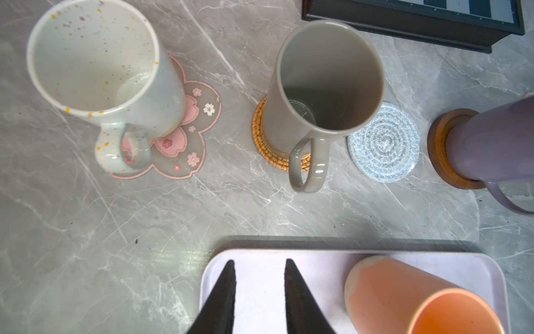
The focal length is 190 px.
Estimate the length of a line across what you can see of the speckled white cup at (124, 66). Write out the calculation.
Real span ≈ 8.0 cm
Opposite edges: (68, 113), (158, 38)
Span in pixels = √((158 − 68)² + (113 − 38)²) = 117 px
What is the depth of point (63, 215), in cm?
20.9
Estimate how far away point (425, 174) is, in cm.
26.3
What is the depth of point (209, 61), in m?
0.25
